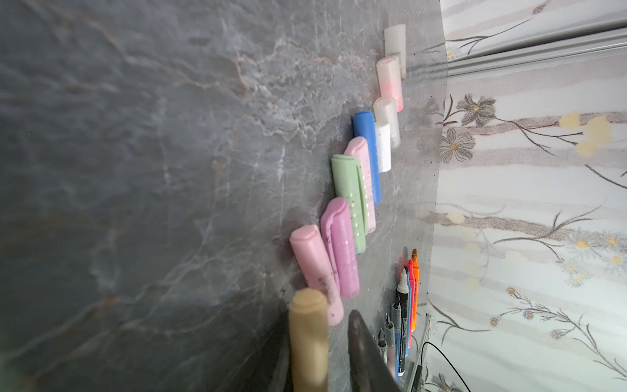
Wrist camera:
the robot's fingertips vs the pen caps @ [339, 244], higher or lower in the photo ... lower
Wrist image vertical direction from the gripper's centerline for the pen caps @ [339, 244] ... up
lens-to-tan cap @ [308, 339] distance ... 0.071 m
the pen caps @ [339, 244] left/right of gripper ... right
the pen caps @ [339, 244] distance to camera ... 0.114 m
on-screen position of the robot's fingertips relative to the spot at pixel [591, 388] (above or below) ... above
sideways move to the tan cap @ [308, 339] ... left: 0.003 m
